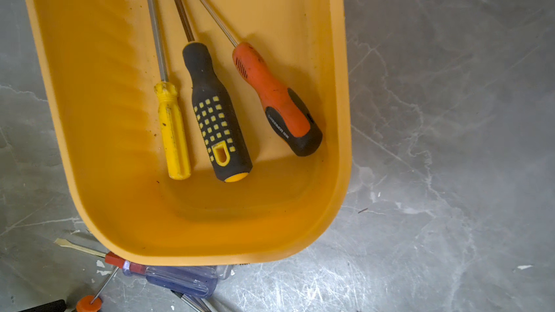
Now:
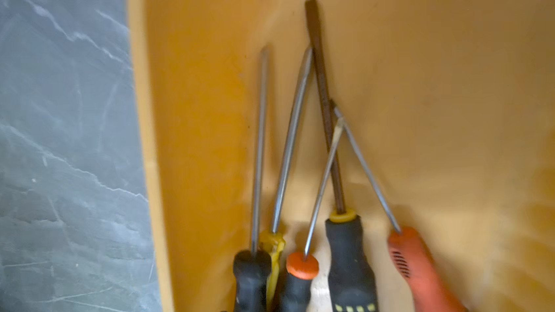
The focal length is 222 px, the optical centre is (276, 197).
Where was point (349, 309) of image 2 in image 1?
[200, 104]
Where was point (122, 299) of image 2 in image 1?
[63, 207]
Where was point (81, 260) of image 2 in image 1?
[27, 178]
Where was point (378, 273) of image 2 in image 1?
[239, 95]
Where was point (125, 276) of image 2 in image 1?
[63, 181]
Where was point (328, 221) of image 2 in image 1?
[183, 50]
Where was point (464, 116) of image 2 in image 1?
out of view
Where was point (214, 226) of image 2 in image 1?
[95, 54]
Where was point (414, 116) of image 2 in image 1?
out of view
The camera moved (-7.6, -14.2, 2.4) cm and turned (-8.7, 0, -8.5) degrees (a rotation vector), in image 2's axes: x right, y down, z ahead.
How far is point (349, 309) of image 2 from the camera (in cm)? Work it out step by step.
Same point in image 1: (200, 104)
Lens distortion: small, but non-square pixels can throw off triangulation
Depth: about 11.3 cm
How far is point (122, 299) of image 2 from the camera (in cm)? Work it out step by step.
Same point in image 1: (63, 207)
Lens distortion: small, but non-square pixels can throw off triangulation
Depth: about 19.6 cm
